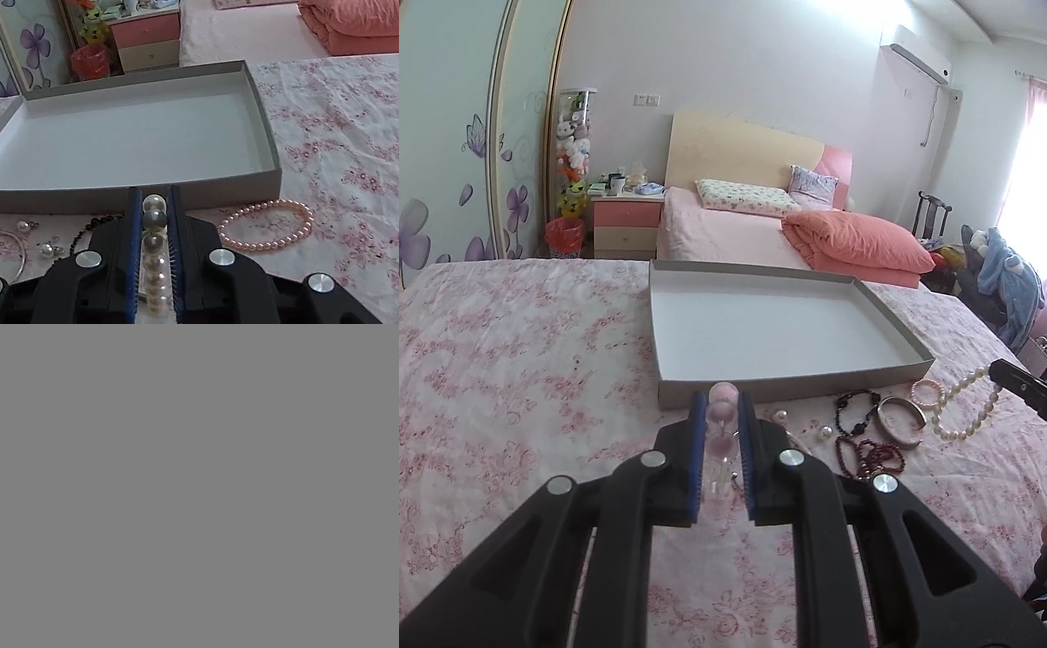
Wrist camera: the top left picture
**Question:** What's the z-distance of the spot at <57, 26> from the camera?
**Answer:** 196.7 centimeters or so.

**Question:** What's the z-distance of the spot at <186, 71> from the camera?
**Answer:** 40.2 centimeters or so.

**Question:** What's the z-distance of the spot at <98, 75> from the camera?
**Answer:** 194.7 centimeters or so.

